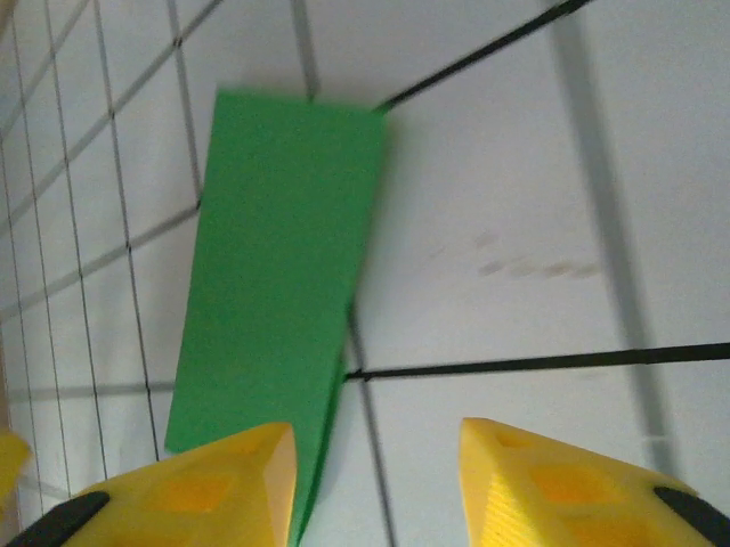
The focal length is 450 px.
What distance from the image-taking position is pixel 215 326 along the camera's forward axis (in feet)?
0.743

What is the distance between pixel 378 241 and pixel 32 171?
1.485 ft

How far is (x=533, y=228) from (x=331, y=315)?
0.083 metres

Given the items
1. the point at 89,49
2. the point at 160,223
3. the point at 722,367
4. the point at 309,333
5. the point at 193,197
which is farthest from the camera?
the point at 89,49

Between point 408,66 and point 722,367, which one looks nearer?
point 722,367

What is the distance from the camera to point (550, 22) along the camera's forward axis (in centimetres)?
13.0

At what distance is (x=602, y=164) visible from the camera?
123 mm

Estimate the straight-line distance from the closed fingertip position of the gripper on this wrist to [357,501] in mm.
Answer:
113

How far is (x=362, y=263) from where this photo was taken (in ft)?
0.591

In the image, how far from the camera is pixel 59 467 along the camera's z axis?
0.445m

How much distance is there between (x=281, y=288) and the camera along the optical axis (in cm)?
19.6

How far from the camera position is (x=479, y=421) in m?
0.087

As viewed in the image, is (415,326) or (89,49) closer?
(415,326)

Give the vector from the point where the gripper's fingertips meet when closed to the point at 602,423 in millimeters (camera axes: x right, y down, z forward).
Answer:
(66, 7, 34)

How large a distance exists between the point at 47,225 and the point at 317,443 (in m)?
0.396

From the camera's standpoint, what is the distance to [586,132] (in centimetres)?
12.6

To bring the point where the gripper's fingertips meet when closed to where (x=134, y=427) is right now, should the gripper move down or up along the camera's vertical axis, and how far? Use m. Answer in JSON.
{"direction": "down", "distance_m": 0.076}

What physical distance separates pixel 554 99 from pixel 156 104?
24.8 cm

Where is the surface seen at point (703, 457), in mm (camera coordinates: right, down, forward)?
(85, 45, 112)

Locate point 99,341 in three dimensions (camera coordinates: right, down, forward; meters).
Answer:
(-0.214, 0.051, 0.362)

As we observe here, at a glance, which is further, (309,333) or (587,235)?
(309,333)

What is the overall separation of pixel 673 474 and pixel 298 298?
0.138 meters

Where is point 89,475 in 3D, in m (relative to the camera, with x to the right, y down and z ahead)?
(-0.248, 0.178, 0.402)

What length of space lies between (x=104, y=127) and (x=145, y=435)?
0.230 meters

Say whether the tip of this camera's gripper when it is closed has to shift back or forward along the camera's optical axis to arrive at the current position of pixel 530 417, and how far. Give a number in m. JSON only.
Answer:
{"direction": "forward", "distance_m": 0.047}

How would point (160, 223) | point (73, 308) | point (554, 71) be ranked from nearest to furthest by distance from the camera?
point (554, 71), point (160, 223), point (73, 308)

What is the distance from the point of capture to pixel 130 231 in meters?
0.315
